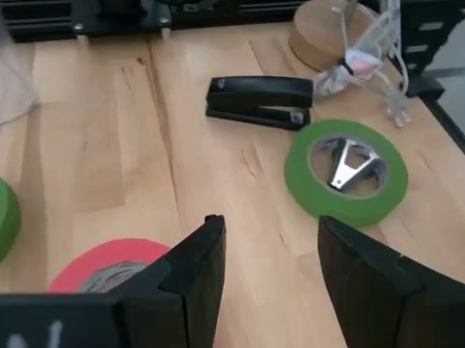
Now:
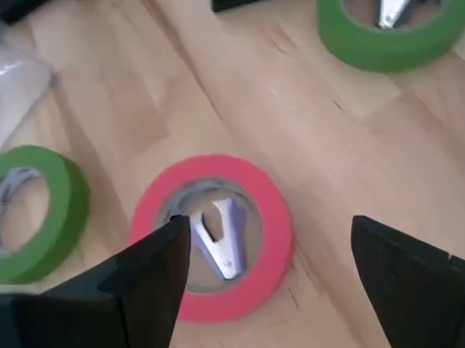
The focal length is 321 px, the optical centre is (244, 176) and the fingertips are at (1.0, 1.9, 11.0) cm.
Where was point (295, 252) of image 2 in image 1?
out of view
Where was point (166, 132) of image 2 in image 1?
[122, 202]
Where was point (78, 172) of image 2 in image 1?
[17, 208]
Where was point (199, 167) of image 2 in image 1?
[141, 249]
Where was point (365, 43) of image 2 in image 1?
[317, 195]
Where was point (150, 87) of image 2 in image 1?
[124, 155]
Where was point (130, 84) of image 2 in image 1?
[106, 144]
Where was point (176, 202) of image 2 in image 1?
[107, 275]
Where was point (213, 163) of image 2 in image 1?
[155, 250]
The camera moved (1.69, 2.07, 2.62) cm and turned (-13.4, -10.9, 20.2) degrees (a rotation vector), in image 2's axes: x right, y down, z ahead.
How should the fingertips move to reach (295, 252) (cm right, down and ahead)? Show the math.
In image 1: out of view, so can't triangulate
Depth by eye ≈ 23.0 cm
Right of the camera = (x − centre x) × depth / focal length = (295 − 244) × 23.0 / 321 = 3.7 cm
Down from the camera = (y − centre y) × depth / focal length = (252 − 176) × 23.0 / 321 = 5.4 cm
Offset = (right, down, depth) − fingertips = (3.7, 5.4, 23.0) − (1.0, 1.9, 11.0) = (2.7, 3.5, 12.0) cm
Would the fingertips close on that exact spot? no
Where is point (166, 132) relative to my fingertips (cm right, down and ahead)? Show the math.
In image 1: (122, 202)
Lens distortion: small
With the camera's turn undone = (122, 202) rotated by (13.4, 10.9, -20.2) degrees = (190, 157)
Shift in y = 157 − 132 = 25 px
Pixels from centre = 157 − 176 = -19 px
Depth = (focal length × move down − pixels from centre × move ahead) / shift = (321 × 2.07 − (-19) × 2.62) / 25 = (664.47 − (-49.78)) / 25 = 714.25 / 25 = 28.6 cm
Right of the camera = (x − centre x) × depth / focal length = (166 − 244) × 28.6 / 321 = -6.9 cm
Down from the camera = (y − centre y) × depth / focal length = (132 − 176) × 28.6 / 321 = -3.9 cm
Offset = (right, down, depth) − fingertips = (-6.9, -3.9, 28.6) − (1.0, 1.9, 11.0) = (-7.9, -5.8, 17.6) cm
Would the fingertips close on that exact spot? no
